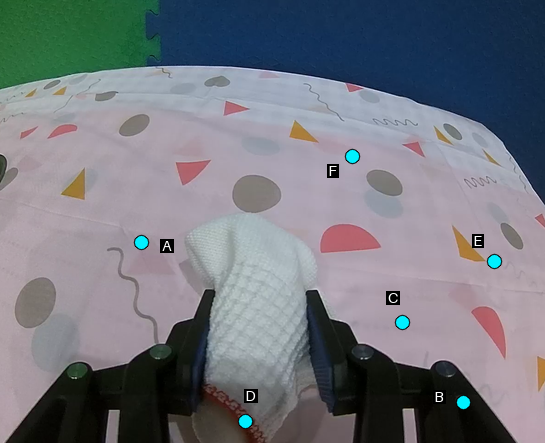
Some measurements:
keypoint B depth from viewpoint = 5 cm.
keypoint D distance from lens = 7 cm.
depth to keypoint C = 13 cm.
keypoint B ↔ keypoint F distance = 21 cm.
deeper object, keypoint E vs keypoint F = Keypoint F.
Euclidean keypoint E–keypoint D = 21 cm.
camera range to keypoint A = 15 cm.
